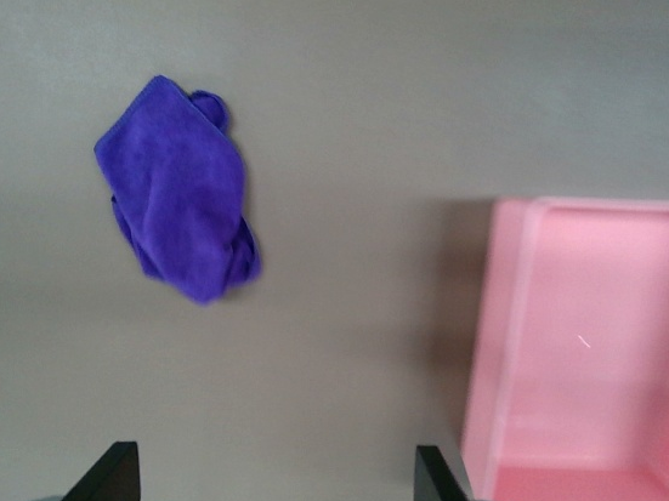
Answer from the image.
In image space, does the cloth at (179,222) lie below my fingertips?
No.
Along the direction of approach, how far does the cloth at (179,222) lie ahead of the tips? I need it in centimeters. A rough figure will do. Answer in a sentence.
Counting only the direction the gripper points, the cloth at (179,222) is ahead of the jaw tips by 28 cm.
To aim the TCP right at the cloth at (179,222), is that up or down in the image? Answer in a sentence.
Pointing the TCP at the cloth at (179,222) means moving it in the image up.
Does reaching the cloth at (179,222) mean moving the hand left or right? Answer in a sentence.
For alignment with the cloth at (179,222), the direction of travel is left.
